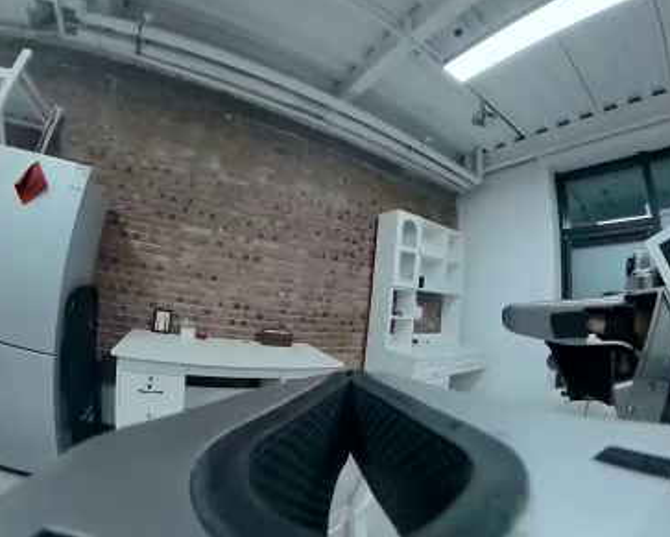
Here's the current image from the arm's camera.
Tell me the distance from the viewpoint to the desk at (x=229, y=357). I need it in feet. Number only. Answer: 4.7
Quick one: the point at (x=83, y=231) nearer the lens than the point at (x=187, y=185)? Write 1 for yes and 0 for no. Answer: 1
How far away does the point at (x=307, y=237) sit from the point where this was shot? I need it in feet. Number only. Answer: 7.0
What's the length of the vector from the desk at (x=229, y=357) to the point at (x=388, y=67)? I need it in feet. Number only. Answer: 6.8
